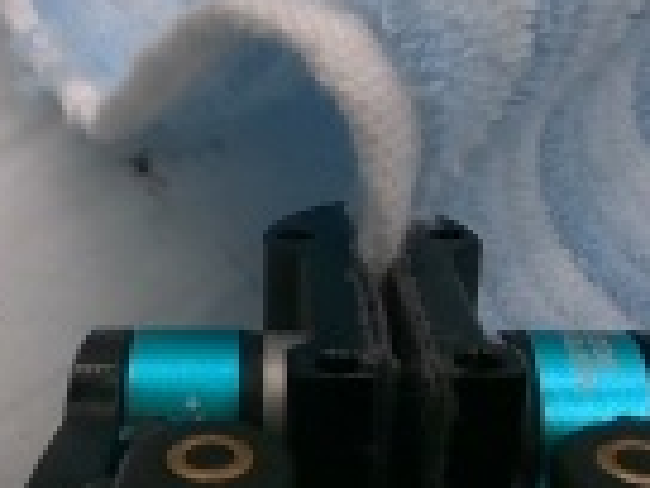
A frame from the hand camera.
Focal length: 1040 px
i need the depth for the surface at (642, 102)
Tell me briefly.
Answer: It's 12.6 cm away.
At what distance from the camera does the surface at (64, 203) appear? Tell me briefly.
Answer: It's about 12.8 cm away.
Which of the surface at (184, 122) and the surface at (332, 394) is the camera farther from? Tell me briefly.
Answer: Probably the surface at (184, 122).
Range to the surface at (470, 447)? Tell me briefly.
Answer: Maybe 7.7 cm.
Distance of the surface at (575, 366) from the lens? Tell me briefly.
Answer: Somewhere near 8.2 cm.
